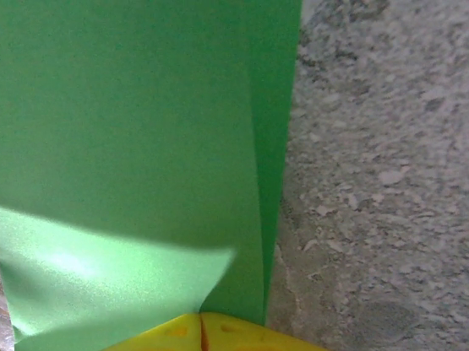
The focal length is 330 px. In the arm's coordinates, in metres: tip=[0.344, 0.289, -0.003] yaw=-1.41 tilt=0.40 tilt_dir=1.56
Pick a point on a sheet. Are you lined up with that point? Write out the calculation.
Sheet: pixel (119, 126)
Spot straight below the gripper: (208, 327)
Offset right in the picture ≈ -0.020 m
Offset up in the picture ≈ 0.056 m
Picture right, in the arm's axes = (cos(yaw), sin(yaw)) = (cos(-1.41), sin(-1.41)) = (0.160, -0.987)
Picture up, in the arm's axes = (-sin(yaw), cos(yaw)) = (0.987, 0.160)
Move = offset right × picture right + offset up × picture up = -0.020 × (0.160, -0.987) + 0.056 × (0.987, 0.160) = (0.052, 0.029) m
Target = tip + move = (0.344, 0.289) + (0.052, 0.029) = (0.396, 0.318) m
Length of the move = √(0.052² + 0.029²) = 0.060 m
Lined up (within 0.02 m)? 0.060 ≥ 0.02, so no
